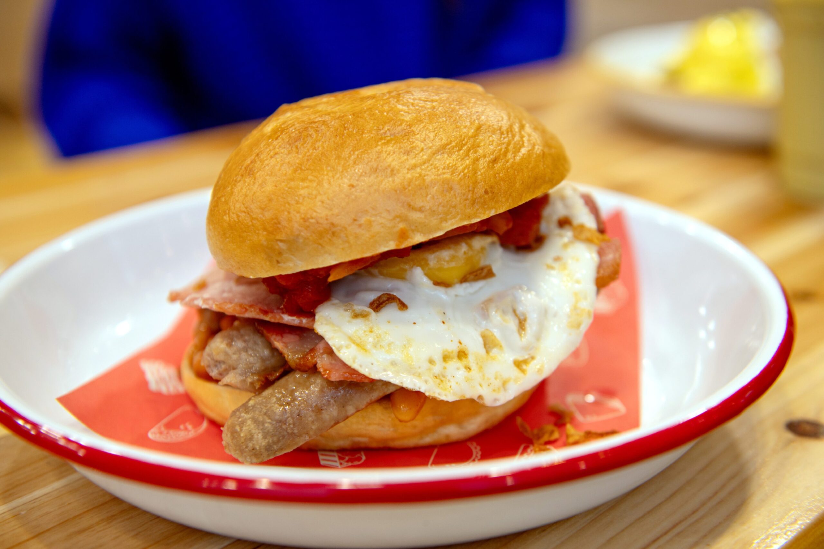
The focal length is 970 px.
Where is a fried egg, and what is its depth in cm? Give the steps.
Location: (471, 313)
Edges: (332, 347), (594, 276)
Size in the image = √((594 − 332)² + (347 − 276)²) = 271 px
True size ≈ 8.5 cm
Depth = focal length × true size / size in the image = 970 × 8.5 / 271 = 30.4 cm
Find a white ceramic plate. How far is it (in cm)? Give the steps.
Location: (676, 106)
Edges: (588, 50), (773, 124)
Size in the image = √((773 − 588)² + (124 − 50)²) = 199 px
True size ≈ 12.2 cm
Depth = focal length × true size / size in the image = 970 × 12.2 / 199 = 59.5 cm
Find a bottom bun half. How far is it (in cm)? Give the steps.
Location: (368, 418)
Edges: (190, 396), (514, 411)
Size in the image = √((514 − 190)² + (411 − 396)²) = 324 px
True size ≈ 10.3 cm
Depth = focal length × true size / size in the image = 970 × 10.3 / 324 = 30.8 cm
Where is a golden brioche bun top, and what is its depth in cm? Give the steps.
Location: (374, 174)
Edges: (208, 216), (549, 132)
Size in the image = √((549 − 208)² + (216 − 132)²) = 351 px
True size ≈ 10.6 cm
Depth = focal length × true size / size in the image = 970 × 10.6 / 351 = 29.3 cm
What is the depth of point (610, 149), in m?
0.58
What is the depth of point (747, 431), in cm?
31.1
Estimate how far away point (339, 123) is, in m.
0.30
